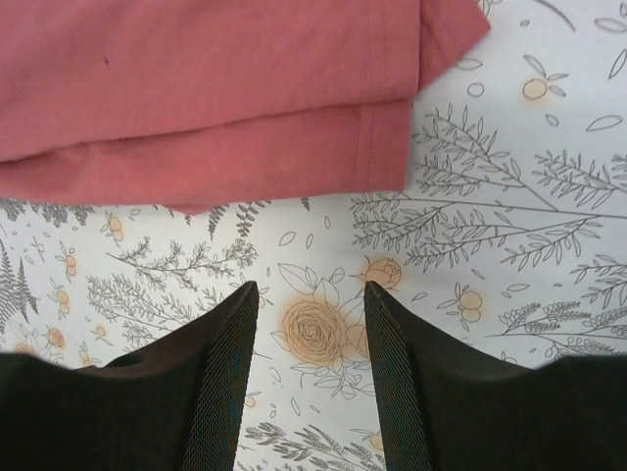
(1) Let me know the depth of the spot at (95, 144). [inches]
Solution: ~8.3 inches
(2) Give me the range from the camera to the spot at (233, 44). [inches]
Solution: ~6.7 inches
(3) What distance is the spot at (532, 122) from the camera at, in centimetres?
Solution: ~15.8 centimetres
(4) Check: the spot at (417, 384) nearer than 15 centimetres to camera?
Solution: yes
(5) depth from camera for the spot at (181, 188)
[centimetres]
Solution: ~19.6 centimetres
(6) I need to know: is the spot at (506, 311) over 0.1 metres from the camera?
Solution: yes
